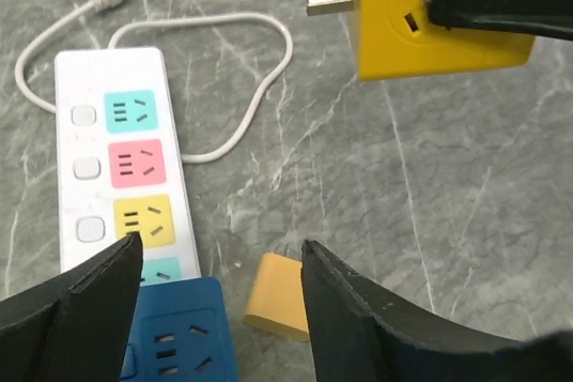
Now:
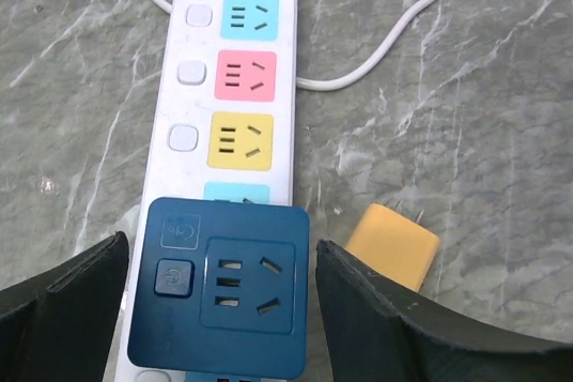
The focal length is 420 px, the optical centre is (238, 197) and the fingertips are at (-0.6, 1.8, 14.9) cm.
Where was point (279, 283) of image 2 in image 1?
[208, 343]
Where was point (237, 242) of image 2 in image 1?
[166, 317]
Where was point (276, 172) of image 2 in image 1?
[180, 243]
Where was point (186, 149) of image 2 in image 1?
[95, 239]
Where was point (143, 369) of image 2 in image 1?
out of view
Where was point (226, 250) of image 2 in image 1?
[158, 327]
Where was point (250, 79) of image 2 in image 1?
[142, 166]
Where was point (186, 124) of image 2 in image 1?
[91, 216]
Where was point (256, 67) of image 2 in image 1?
[144, 155]
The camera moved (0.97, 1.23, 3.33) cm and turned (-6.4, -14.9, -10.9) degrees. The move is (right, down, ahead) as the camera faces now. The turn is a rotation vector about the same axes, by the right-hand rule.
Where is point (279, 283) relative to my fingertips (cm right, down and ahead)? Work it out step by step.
Same point in image 1: (208, 343)
Lens distortion: small
Without the rotation = (208, 343) rotated by (6.4, 14.9, 10.9) degrees = (295, 295)
Disparity in x = 295 - 279 = 16 px
Pixels from centre = 295 - 238 = 57 px
Depth = (focal length * move right - pixels from centre * move ahead) / disparity = (420 * 0.97 - 57 * 3.33) / 16 = (407.4 - 189.81) / 16 = 217.59 / 16 = 13.6 cm
Right of the camera = (x - centre x) * depth / focal length = (279 - 238) * 13.6 / 420 = 1.3 cm
Down from the camera = (y - centre y) * depth / focal length = (283 - 197) * 13.6 / 420 = 2.8 cm
From the fingertips = (right, down, depth) - fingertips = (1.3, 2.8, 13.6) - (-0.6, 1.8, 14.9) = (1.9, 1.0, -1.3) cm
Would the fingertips close on that exact spot? yes
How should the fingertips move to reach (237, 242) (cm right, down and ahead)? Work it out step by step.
Same point in image 1: (166, 317)
Lens distortion: small
Without the rotation = (166, 317) rotated by (6.4, 14.9, 10.9) degrees = (260, 261)
Disparity in x = 260 - 237 = 23 px
Pixels from centre = 260 - 238 = 22 px
Depth = (focal length * move right - pixels from centre * move ahead) / disparity = (420 * 0.97 - 22 * 3.33) / 23 = (407.4 - 73.26) / 23 = 334.14 / 23 = 14.5 cm
Right of the camera = (x - centre x) * depth / focal length = (237 - 238) * 14.5 / 420 = 0.0 cm
Down from the camera = (y - centre y) * depth / focal length = (242 - 197) * 14.5 / 420 = 1.6 cm
From the fingertips = (right, down, depth) - fingertips = (0.0, 1.6, 14.5) - (-0.6, 1.8, 14.9) = (0.6, -0.2, -0.4) cm
Would the fingertips close on that exact spot? yes
